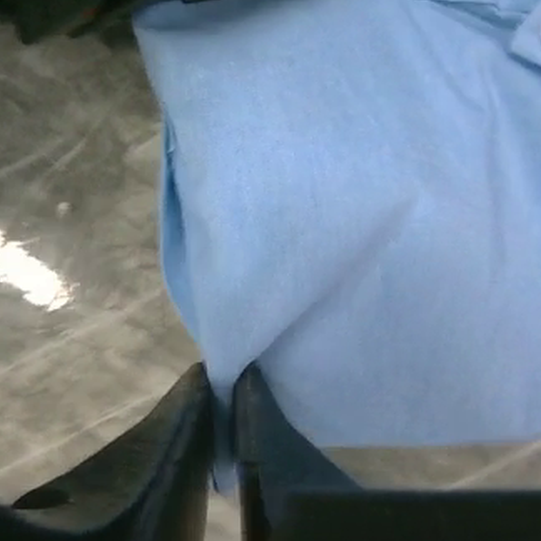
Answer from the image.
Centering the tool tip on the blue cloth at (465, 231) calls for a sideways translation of 6.4 cm right.
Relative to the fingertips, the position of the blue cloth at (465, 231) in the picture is higher.
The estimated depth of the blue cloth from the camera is 17.7 cm.
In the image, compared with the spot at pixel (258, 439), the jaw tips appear higher.
